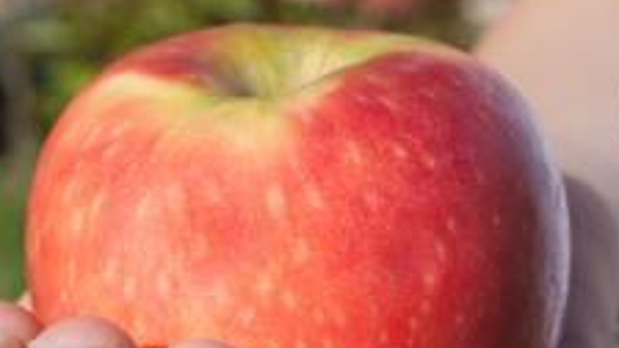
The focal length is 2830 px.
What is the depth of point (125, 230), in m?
0.397
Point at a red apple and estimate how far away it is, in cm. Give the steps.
Position in the image: (310, 214)
Edge pixels: (40, 164), (565, 263)
Span in the image = √((565 - 40)² + (263 - 164)²) = 534 px
Physical span ≈ 7.5 cm
Depth = focal length × physical span / span in the image = 2830 × 7.5 / 534 = 39.7 cm
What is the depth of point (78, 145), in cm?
41.0
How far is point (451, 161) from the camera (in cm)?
39.7
